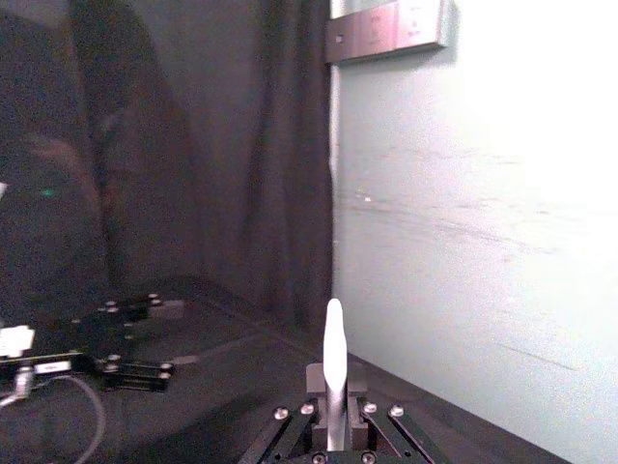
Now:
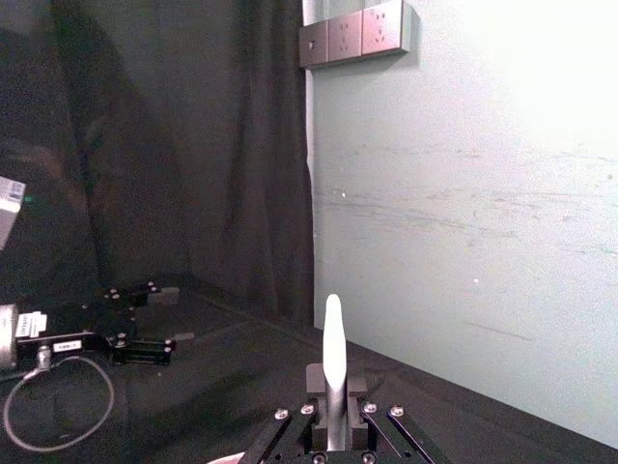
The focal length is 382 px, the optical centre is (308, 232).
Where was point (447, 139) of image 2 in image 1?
[485, 143]
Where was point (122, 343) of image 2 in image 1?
[113, 367]
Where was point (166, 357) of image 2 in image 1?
[163, 383]
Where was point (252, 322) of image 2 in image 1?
[264, 335]
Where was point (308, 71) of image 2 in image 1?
[334, 66]
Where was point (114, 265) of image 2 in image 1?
[125, 265]
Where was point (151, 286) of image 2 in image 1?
[152, 298]
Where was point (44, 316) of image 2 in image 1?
[31, 331]
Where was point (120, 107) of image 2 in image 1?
[135, 101]
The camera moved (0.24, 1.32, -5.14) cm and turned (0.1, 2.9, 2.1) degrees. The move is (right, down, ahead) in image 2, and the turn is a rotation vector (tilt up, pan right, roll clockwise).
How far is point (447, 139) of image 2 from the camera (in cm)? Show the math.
In image 1: (485, 143)
Lens distortion: small
Without the rotation = (485, 143) rotated by (-0.1, -2.9, -2.1) degrees = (459, 140)
Shift in x = 459 - 447 = 12 px
Pixels from centre = 459 - 308 = 151 px
Depth = (focal length * move right - pixels from centre * move ahead) / shift = (382 * 0.24 - 151 * (-5.14)) / 12 = (91.68 - (-776.14)) / 12 = 867.82 / 12 = 72.3 cm
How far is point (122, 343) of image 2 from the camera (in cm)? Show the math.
In image 1: (113, 367)
Lens distortion: small
Without the rotation = (113, 367) rotated by (-0.1, -2.9, -2.1) degrees = (93, 379)
Shift in y = 379 - 343 = 36 px
Pixels from centre = 379 - 232 = 147 px
Depth = (focal length * move down - pixels from centre * move ahead) / shift = (382 * 1.32 - 147 * (-5.14)) / 36 = (504.24 - (-755.58)) / 36 = 1259.82 / 36 = 35.0 cm
